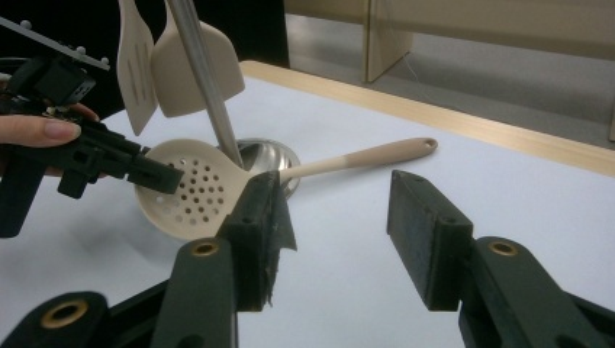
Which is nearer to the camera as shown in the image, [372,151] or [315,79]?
[372,151]

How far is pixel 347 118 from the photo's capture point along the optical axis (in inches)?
17.88

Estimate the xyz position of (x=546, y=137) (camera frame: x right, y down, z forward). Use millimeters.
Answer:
(317, -49, 414)

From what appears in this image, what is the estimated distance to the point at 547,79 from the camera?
1813 mm

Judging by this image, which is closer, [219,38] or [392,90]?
[219,38]

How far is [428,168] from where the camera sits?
14.31 inches

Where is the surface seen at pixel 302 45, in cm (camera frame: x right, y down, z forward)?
(-3.3, -100.3, 246.1)

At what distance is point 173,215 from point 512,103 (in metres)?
1.88

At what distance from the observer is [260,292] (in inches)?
2.92

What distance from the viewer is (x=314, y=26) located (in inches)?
107.27

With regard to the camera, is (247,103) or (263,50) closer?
(247,103)

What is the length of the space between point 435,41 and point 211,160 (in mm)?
2446

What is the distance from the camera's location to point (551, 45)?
130.2 centimetres

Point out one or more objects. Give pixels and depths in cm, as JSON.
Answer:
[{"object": "bowl", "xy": [274, 154], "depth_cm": 39.4}]

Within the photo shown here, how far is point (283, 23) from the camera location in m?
1.38

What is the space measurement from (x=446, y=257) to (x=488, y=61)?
238.8 centimetres

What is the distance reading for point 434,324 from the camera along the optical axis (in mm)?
238

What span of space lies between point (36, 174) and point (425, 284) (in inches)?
11.88
